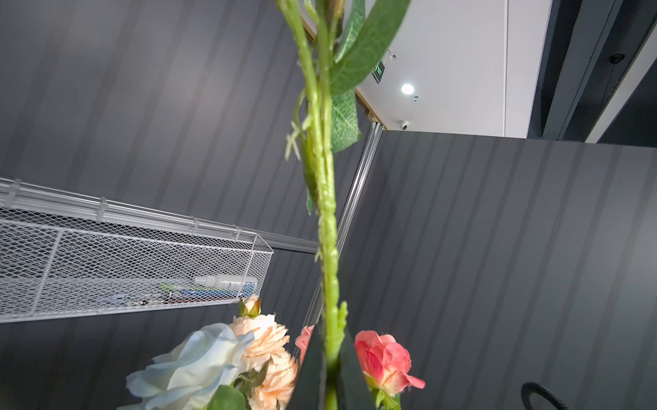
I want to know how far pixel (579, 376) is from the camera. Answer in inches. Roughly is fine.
19 inches.
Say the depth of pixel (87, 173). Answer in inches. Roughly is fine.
14 inches.
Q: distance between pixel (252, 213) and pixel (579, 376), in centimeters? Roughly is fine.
79 centimeters.
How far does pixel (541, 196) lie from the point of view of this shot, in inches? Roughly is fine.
23 inches.
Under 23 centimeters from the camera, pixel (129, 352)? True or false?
False.
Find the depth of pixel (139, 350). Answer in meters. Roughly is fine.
0.47 meters.
